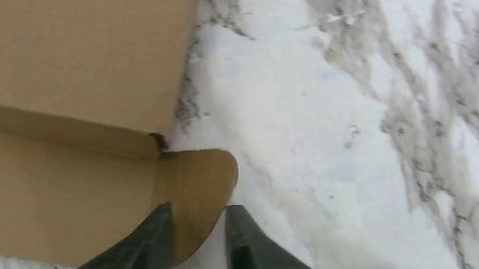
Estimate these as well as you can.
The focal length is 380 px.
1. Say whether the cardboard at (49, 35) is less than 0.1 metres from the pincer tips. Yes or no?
yes
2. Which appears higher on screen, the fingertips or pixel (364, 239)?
the fingertips
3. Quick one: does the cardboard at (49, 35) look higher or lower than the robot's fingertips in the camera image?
higher
